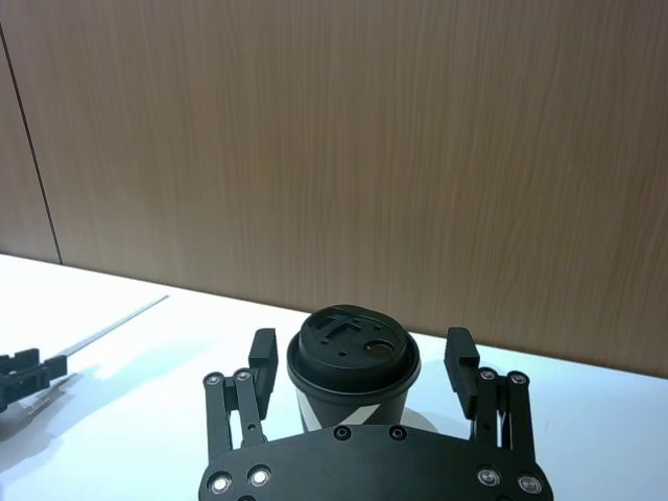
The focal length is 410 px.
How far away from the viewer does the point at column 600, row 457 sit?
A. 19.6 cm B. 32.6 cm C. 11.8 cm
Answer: B. 32.6 cm
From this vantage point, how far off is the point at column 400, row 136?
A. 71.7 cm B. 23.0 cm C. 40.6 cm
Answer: C. 40.6 cm
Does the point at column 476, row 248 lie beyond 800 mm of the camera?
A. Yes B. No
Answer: B. No
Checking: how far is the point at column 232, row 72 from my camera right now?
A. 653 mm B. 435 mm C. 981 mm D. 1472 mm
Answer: B. 435 mm
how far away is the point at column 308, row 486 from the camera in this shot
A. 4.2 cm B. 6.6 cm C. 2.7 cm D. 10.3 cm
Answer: D. 10.3 cm
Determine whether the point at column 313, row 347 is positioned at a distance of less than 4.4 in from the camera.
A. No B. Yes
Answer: A. No
